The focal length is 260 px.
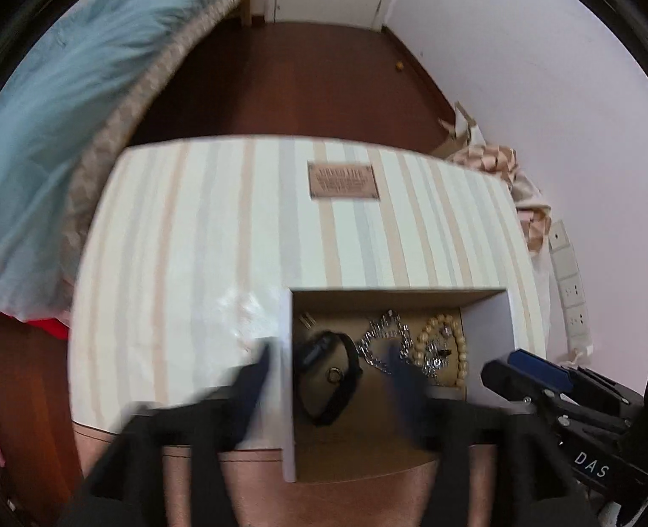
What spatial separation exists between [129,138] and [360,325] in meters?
0.502

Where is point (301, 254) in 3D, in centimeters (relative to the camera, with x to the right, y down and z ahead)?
(-2.1, -0.8, 23.6)

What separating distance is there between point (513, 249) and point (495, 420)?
30.7cm

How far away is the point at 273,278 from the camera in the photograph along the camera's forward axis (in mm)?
225

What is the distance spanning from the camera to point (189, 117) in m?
0.858

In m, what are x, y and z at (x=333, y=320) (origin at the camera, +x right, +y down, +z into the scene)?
(0.008, 0.048, 0.216)

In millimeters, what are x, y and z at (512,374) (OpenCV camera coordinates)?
(110, 63, 112)

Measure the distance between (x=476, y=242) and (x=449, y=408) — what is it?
262 millimetres

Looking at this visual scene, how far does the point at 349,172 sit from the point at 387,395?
23.1 cm

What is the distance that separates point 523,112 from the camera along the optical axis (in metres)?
0.602

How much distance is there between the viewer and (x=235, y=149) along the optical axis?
0.269m

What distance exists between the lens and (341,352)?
8.23 inches

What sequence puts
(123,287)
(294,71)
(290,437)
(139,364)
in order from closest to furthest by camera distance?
(290,437) → (139,364) → (123,287) → (294,71)

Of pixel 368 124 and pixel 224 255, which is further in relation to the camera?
pixel 368 124

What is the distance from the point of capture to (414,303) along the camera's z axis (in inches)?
7.87

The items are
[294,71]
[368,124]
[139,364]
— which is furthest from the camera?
[294,71]

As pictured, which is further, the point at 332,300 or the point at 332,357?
the point at 332,357

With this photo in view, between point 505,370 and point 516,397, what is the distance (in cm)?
2.0

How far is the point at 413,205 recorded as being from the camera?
27.6cm

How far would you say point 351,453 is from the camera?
159mm

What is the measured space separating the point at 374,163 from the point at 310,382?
243mm

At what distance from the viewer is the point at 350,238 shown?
0.817 ft
